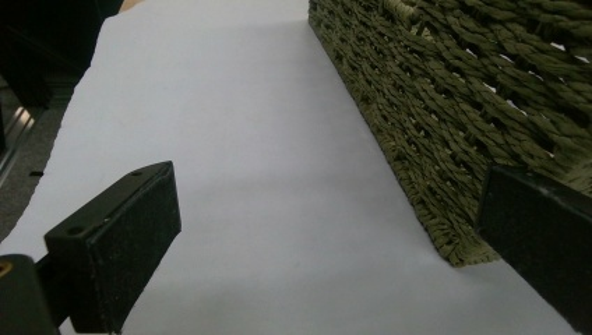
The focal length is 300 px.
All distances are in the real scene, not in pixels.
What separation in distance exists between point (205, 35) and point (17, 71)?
1266 millimetres

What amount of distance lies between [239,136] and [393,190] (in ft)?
0.329

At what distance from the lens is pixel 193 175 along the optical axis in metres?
0.172

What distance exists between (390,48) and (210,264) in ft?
0.486

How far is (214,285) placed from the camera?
131 millimetres

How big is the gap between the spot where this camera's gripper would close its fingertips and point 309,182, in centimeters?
6.2

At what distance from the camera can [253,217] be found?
0.155 m

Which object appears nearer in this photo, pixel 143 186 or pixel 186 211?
pixel 143 186

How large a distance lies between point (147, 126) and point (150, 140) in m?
0.014

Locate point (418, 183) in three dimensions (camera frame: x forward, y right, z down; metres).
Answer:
(0.156, 0.063, 0.008)

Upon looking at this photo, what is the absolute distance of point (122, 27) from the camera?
0.951 ft

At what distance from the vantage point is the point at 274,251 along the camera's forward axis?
0.469 feet

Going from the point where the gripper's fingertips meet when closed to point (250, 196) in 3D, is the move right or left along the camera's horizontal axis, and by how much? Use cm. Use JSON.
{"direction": "left", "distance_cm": 3.5}

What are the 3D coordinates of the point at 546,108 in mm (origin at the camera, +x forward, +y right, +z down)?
(95, 79, -19)

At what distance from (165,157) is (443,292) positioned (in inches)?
6.41

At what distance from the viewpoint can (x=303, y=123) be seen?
8.20 inches

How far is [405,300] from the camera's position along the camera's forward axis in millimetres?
131

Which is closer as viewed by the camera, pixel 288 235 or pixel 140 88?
pixel 288 235

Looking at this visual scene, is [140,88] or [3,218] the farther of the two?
[3,218]

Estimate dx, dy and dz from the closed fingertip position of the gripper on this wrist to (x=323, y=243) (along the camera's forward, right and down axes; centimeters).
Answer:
(3.6, 0.3, 3.5)

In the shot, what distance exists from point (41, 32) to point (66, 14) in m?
0.113

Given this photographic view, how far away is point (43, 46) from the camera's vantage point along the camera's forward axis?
1.095 meters

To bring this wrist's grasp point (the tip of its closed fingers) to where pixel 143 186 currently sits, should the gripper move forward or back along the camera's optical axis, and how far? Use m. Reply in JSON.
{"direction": "back", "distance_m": 0.038}

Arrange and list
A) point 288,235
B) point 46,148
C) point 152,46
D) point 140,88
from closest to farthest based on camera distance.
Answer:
point 288,235 → point 140,88 → point 152,46 → point 46,148

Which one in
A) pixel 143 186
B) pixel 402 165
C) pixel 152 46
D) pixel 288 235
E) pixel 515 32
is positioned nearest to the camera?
pixel 143 186

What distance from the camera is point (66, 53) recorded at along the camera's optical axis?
1150 millimetres

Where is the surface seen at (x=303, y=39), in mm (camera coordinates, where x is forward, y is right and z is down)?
(294, 7, -124)
